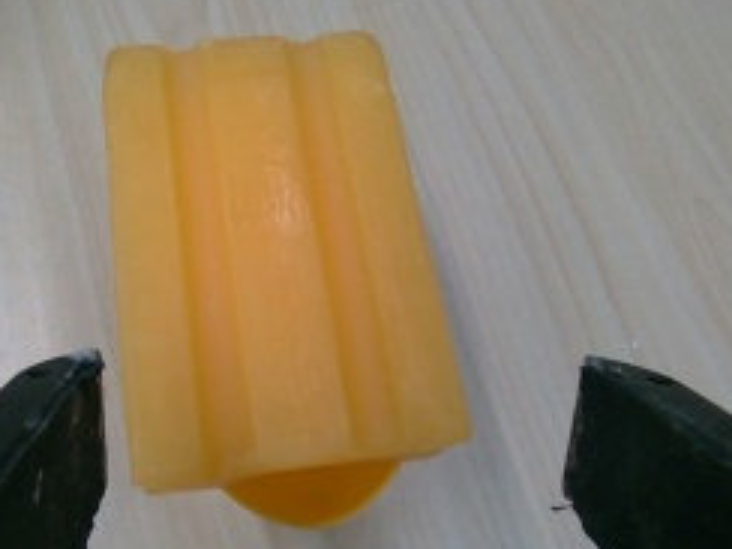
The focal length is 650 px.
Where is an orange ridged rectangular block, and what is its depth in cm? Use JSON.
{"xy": [289, 349], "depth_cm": 13.7}
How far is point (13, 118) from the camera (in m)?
0.251
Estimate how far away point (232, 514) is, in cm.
21.0
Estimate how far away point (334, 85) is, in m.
0.157
